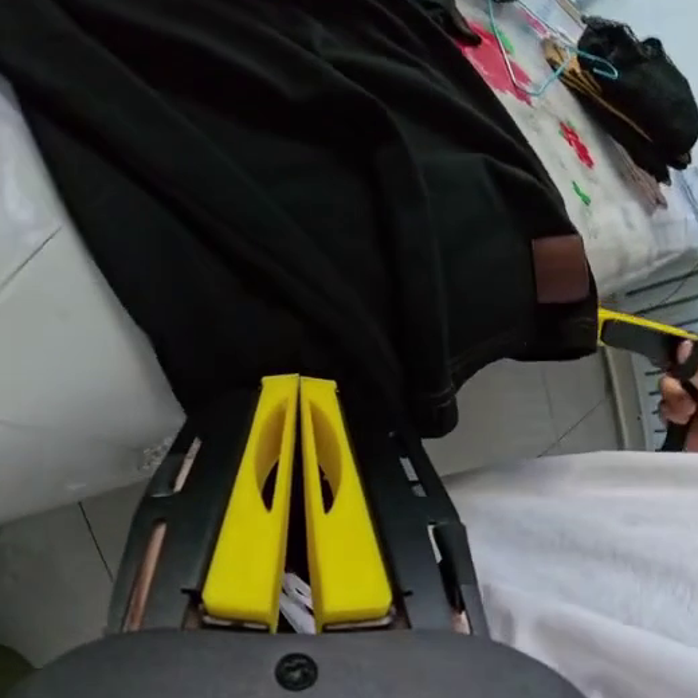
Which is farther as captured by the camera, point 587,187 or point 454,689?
point 587,187

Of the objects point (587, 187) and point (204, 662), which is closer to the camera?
point (204, 662)

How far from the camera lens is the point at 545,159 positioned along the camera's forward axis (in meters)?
0.401

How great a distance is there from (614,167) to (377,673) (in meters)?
0.779

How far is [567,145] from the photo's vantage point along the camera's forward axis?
44.9 centimetres

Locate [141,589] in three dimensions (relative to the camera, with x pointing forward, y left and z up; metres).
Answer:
(0.054, 0.038, -0.045)

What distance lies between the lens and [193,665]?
4.0cm

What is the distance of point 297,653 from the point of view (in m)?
0.044

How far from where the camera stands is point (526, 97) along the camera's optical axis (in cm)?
43.0

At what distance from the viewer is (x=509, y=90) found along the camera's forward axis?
0.409 metres

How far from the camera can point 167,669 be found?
38 mm

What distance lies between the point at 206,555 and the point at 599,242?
1.737ft

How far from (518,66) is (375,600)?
26.45 inches

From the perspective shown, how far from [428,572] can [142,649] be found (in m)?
0.053

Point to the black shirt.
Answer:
(247,126)

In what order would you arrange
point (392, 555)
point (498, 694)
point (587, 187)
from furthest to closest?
point (587, 187) → point (392, 555) → point (498, 694)

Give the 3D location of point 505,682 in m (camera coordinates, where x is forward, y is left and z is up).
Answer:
(0.041, -0.026, -0.050)

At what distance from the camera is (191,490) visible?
0.244 feet
